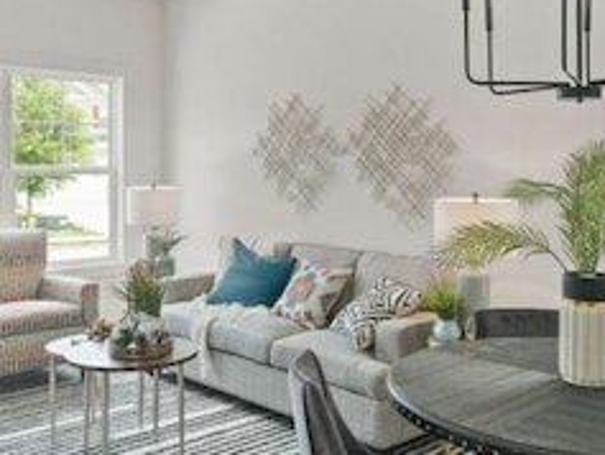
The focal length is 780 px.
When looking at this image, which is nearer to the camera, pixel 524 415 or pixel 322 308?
pixel 524 415

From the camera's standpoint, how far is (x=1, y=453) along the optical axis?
3.60 m

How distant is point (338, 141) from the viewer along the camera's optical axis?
4962 mm

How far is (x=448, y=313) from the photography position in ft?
12.3

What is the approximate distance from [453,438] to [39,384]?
11.7 ft

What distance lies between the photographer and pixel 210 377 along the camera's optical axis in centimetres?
448

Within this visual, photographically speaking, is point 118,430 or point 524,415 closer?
point 524,415

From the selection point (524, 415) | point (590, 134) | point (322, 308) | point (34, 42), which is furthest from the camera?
point (34, 42)

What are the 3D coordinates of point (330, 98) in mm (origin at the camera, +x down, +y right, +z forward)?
(-821, 176, 4992)

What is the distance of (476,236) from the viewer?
2.78m

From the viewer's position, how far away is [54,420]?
3.84 metres

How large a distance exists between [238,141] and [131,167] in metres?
1.05

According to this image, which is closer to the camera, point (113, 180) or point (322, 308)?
point (322, 308)

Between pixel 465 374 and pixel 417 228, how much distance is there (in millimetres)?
2399

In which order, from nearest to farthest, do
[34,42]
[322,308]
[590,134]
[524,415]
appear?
1. [524,415]
2. [590,134]
3. [322,308]
4. [34,42]

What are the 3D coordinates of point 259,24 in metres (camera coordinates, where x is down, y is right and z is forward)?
(-1.42, -0.31, 5.47)

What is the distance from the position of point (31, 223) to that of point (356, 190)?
2.50 m

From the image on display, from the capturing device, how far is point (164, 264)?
18.4 feet

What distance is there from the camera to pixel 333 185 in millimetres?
5005

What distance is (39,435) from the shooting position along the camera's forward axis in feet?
12.6

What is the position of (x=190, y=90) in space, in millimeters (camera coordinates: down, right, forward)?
(-1067, -881, 6098)

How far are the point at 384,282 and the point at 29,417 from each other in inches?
79.2

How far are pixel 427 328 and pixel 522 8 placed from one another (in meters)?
1.66
